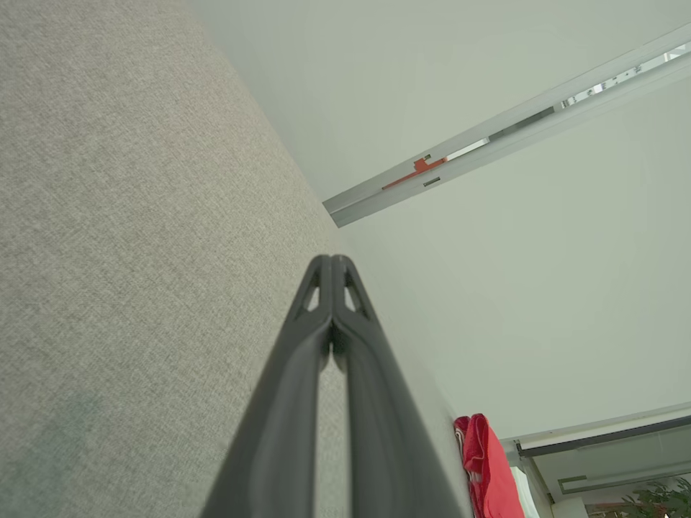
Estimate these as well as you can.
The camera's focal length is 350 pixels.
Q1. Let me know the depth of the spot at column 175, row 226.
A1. About 0.210 metres.

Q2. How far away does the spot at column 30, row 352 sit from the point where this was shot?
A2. About 0.127 metres.

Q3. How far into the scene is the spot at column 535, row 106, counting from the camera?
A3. About 0.651 metres.

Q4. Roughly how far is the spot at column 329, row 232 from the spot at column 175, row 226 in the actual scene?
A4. About 0.237 metres.

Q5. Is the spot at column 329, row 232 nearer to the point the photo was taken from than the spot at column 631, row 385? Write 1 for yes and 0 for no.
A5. 1

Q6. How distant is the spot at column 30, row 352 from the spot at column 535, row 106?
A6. About 0.772 metres.

